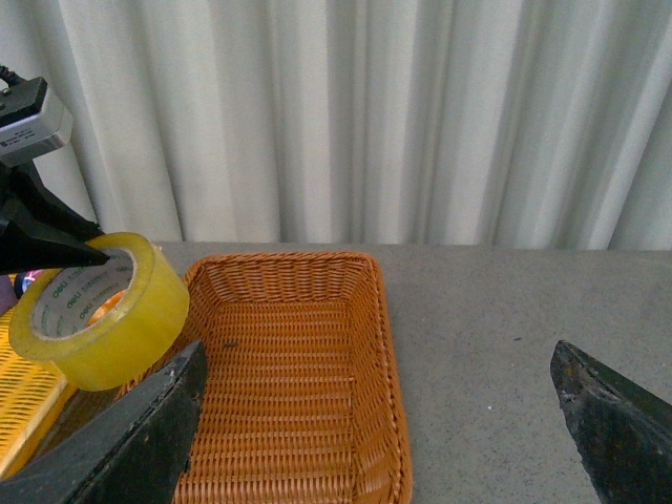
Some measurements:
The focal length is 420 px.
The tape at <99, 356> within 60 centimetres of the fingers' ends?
Yes
